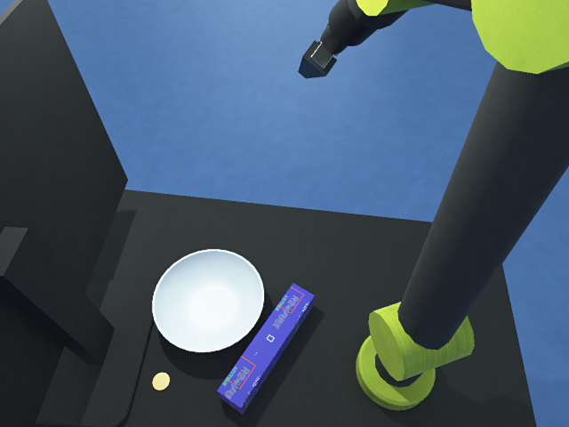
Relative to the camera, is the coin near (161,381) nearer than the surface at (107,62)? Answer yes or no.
yes
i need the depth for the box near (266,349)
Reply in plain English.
Depth: 587 millimetres.
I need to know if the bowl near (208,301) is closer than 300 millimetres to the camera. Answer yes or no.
no
